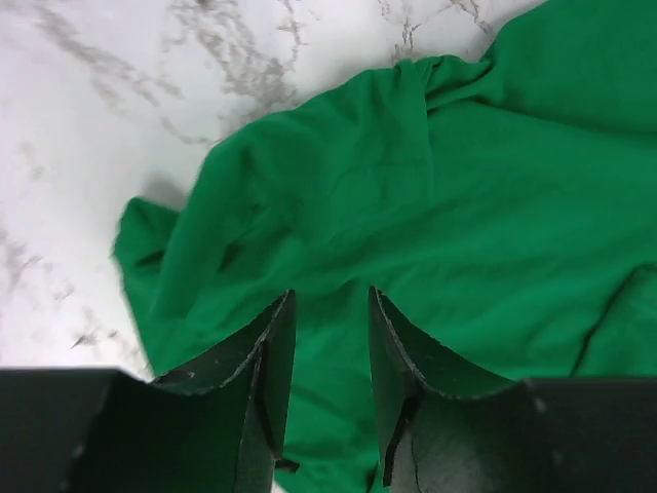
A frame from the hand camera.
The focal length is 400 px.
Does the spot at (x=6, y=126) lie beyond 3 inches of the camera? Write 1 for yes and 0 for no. 1
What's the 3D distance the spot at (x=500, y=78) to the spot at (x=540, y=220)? 7.5 centimetres.
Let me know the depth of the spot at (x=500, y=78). 18.1 centimetres.
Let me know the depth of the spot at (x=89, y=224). 20.8 centimetres.
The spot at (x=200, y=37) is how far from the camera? 17.9 centimetres.
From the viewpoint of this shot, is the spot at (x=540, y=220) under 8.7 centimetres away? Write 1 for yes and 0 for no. 0
